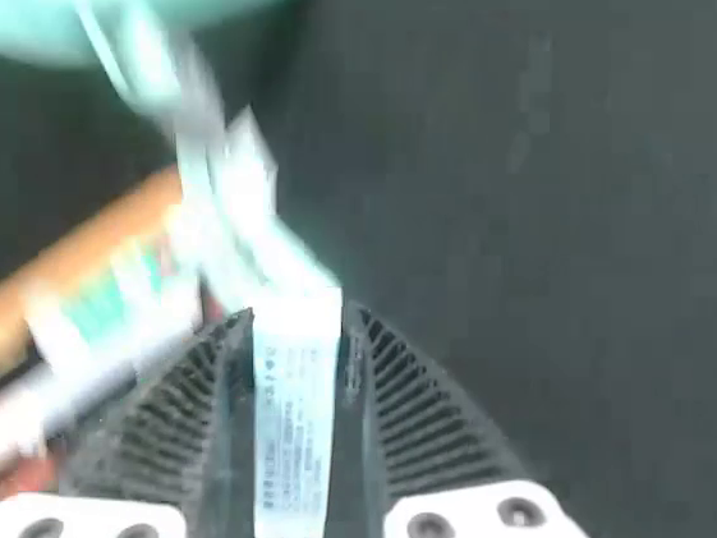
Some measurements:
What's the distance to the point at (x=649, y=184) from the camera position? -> about 31.5 centimetres
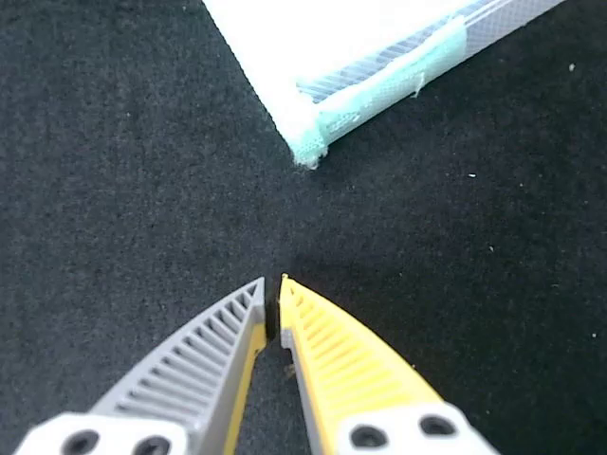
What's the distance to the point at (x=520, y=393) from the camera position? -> about 13.1 centimetres
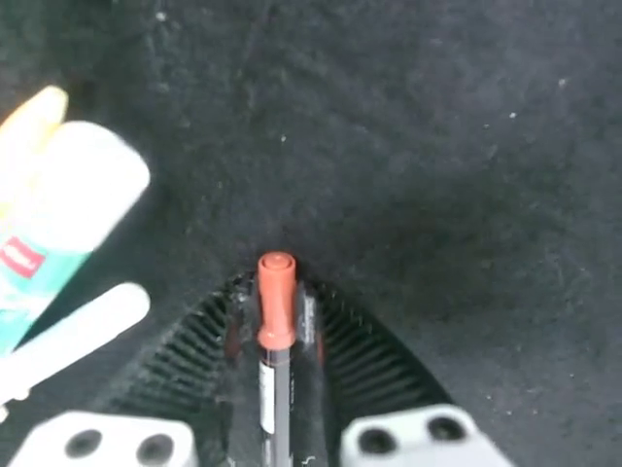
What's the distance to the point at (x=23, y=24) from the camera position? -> about 9.3 centimetres
